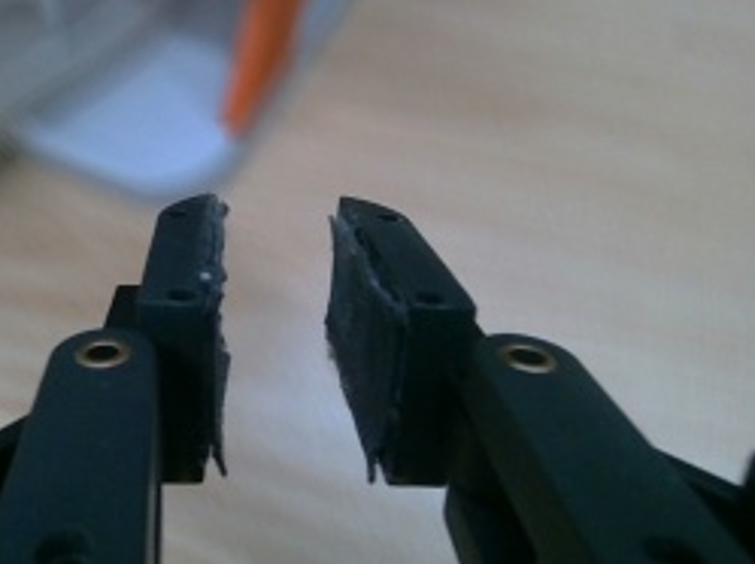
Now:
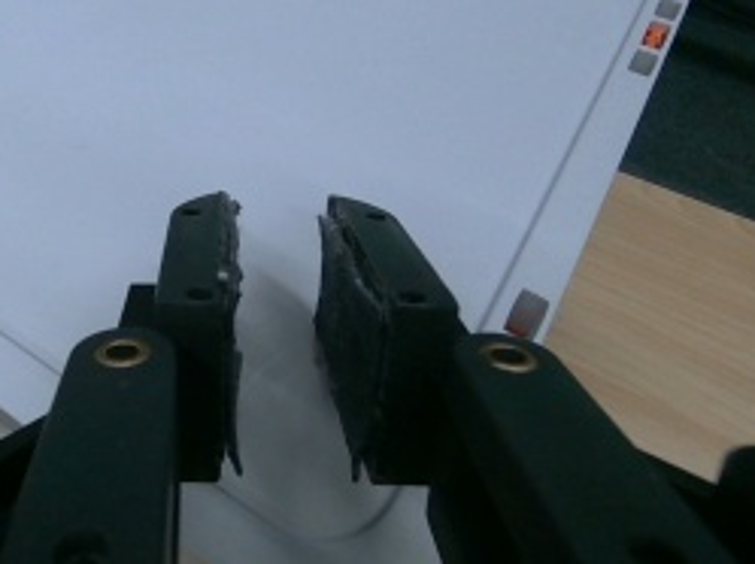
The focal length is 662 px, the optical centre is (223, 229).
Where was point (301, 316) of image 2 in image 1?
moved
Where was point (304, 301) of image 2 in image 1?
moved
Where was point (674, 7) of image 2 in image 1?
out of view
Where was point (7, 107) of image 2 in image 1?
out of view
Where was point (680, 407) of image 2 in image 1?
out of view
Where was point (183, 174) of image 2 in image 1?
out of view
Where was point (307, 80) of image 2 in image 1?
out of view
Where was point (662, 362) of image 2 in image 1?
out of view
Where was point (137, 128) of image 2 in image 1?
out of view
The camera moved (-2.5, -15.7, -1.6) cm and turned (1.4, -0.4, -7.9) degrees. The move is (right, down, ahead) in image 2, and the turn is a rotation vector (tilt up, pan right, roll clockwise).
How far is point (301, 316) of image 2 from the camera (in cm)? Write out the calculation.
In image 1: it moved, so can't triangulate
Estimated depth ≈ 10.0 cm
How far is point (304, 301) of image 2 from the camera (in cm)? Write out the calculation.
In image 1: it moved, so can't triangulate
Estimated depth ≈ 10.1 cm
